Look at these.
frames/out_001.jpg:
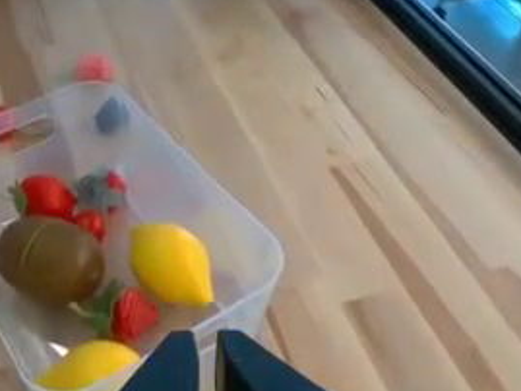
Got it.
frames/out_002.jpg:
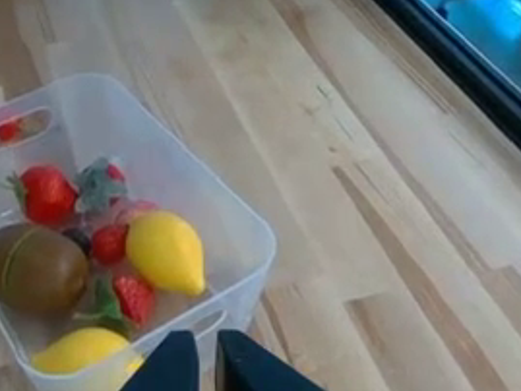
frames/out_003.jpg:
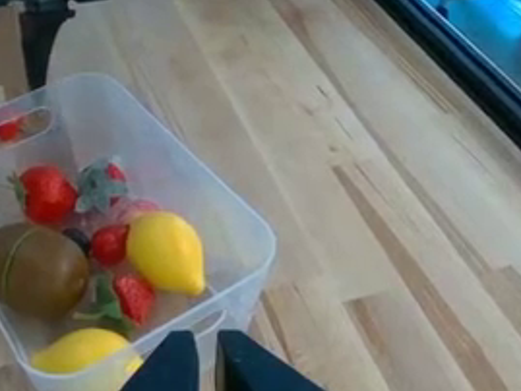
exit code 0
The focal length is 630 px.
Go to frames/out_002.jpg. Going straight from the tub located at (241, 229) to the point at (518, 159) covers 25.7 centimeters.
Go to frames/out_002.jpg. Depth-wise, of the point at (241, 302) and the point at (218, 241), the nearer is the point at (241, 302).
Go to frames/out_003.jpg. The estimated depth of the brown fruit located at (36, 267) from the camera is 33.5 centimeters.
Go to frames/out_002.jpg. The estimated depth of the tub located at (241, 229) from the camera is 34.3 centimeters.
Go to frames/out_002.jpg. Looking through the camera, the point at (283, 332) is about 37.8 centimeters away.
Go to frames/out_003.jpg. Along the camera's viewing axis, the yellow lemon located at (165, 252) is 32.5 centimeters out.
